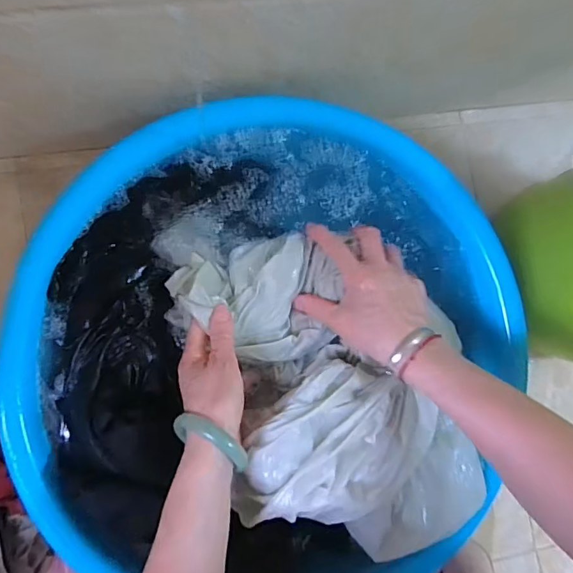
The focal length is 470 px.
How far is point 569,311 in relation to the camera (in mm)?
515

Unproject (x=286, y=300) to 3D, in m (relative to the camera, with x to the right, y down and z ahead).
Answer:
(0.000, 0.013, 0.466)

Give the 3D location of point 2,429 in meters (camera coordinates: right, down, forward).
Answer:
(-0.243, 0.122, 0.404)

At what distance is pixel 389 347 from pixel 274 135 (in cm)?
23.2

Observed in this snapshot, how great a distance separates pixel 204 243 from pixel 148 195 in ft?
0.232

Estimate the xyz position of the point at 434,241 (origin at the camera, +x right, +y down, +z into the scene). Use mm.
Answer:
(155, -48, 493)

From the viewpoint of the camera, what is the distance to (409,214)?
0.486 m

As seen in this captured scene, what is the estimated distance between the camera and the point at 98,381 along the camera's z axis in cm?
41.7

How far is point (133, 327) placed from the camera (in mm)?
445

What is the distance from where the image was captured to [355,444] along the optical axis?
1.336 ft

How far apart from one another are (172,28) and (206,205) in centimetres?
15.9

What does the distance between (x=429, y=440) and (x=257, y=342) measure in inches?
7.24

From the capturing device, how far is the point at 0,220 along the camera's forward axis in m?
0.595

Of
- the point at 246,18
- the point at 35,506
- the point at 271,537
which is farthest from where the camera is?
the point at 271,537

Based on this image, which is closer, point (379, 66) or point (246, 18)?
point (246, 18)

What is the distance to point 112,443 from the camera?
401mm

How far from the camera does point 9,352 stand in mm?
407

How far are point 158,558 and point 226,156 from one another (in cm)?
34.0

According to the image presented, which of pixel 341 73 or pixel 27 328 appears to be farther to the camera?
pixel 341 73

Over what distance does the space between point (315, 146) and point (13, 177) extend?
15.67 inches

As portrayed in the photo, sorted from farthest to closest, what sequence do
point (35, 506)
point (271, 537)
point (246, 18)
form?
point (271, 537) > point (35, 506) > point (246, 18)

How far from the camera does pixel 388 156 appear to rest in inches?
18.81

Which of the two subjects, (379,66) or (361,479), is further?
(379,66)
